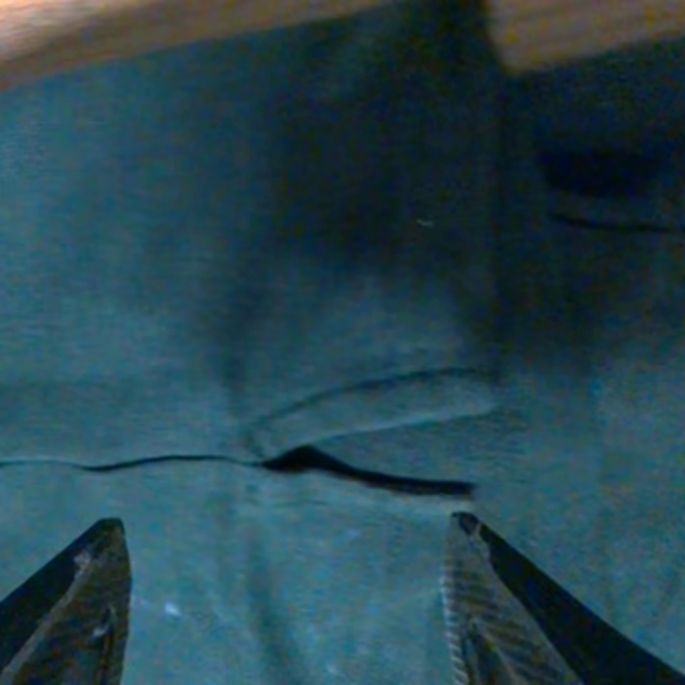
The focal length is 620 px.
<question>In the gripper's own coordinates, how far up or down is the fabric near (242, 250) from its approach axis?</question>
<answer>Up by 3.1 cm.</answer>
<question>Tell me the along-axis distance from the gripper's tips to the fabric near (242, 250).</question>
<answer>6.4 cm.</answer>
<question>Sideways distance, fingertips to the fabric near (242, 250)?</question>
<answer>Left by 0.9 cm.</answer>
